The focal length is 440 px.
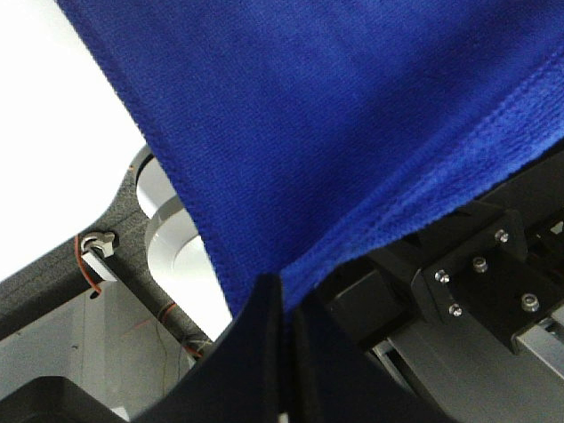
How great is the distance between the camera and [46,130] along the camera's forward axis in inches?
8.35

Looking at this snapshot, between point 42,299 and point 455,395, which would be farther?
point 42,299

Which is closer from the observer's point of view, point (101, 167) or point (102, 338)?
point (101, 167)

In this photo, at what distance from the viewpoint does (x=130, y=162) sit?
9.23 inches

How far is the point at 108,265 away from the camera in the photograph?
3.593 feet

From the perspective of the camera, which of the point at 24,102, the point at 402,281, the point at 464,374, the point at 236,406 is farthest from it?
the point at 464,374

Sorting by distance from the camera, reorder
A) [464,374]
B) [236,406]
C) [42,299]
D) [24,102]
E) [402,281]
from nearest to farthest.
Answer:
[236,406]
[24,102]
[402,281]
[464,374]
[42,299]

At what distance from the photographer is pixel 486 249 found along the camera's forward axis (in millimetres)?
307

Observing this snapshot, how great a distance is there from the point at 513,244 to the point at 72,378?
2.561 feet

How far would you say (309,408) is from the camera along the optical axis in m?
0.064

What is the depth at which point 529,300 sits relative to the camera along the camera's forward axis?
278 mm

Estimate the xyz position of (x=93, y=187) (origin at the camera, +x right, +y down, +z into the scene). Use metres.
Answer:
(-0.100, -0.013, 0.233)

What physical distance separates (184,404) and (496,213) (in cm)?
29.1

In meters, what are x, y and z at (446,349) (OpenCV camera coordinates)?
(0.143, 0.120, 0.393)

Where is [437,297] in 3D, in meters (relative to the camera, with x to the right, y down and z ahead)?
(0.109, 0.060, 0.313)

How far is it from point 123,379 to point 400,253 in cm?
67.1

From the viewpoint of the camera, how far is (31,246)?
238 millimetres

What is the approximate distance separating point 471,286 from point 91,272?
947 mm

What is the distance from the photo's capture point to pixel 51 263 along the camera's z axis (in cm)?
102.0

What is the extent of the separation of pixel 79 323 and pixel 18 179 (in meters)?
0.811

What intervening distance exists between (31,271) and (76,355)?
0.277 metres

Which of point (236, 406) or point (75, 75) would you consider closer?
point (236, 406)

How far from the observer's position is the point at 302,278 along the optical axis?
10.9cm
